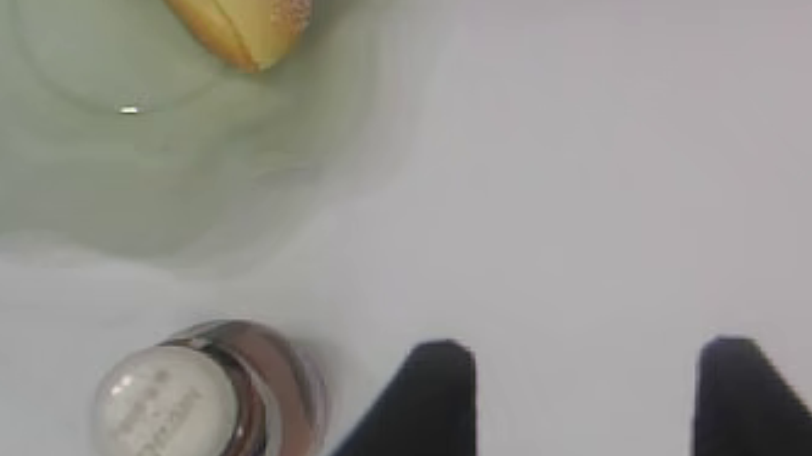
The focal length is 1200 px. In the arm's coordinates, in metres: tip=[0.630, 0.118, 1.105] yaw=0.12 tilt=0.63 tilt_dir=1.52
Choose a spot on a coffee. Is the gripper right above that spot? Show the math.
Coffee: at (186, 415)
Spot straight below the gripper: (462, 417)
Gap right in the image ≈ -0.070 m
Gap up in the image ≈ 0.000 m
Image right, in the arm's axes = (cos(yaw), sin(yaw)) = (cos(0.12), sin(0.12)) = (0.993, 0.120)
Image up, in the arm's axes = (-sin(yaw), cos(yaw)) = (-0.120, 0.993)
Move = gap right × image right + gap up × image up = -0.070 × (0.993, 0.120) + 0.000 × (-0.120, 0.993) = (-0.070, -0.008) m
Goal = tip + move = (0.630, 0.118) + (-0.070, -0.008) = (0.560, 0.110) m
Length of the move = √((-0.070)² + (-0.008)²) = 0.070 m
Lined up (within 0.02 m)? 0.070 ≥ 0.02, so no
